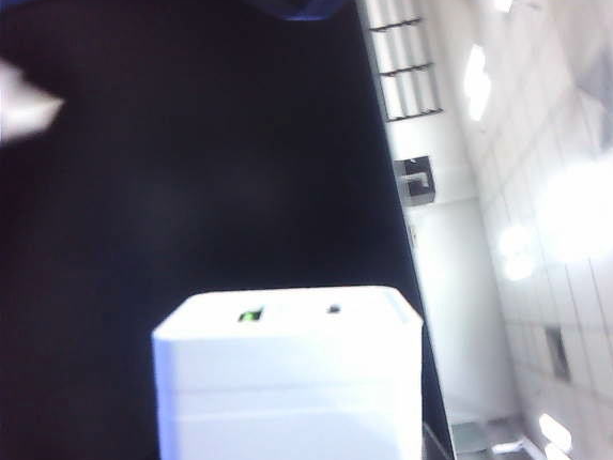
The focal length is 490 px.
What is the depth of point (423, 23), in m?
4.846
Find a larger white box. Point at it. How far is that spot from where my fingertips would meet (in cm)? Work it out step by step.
Where the fingertips would meet: pixel (303, 431), depth ≈ 9.6 cm
Larger white box: pixel (293, 404), depth ≈ 8.0 cm
Forward = object depth − fingertip depth = 8.0 − 9.6 = -1.6 cm
Right of the fingertips ≈ 0.0 cm
Down from the fingertips ≈ -1.1 cm
Distance = √(forward² + right² + down²) = √((-1.6)² + 0.0² + (-1.1)²) = 1.9 cm
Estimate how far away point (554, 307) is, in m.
3.841
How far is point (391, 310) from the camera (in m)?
0.092
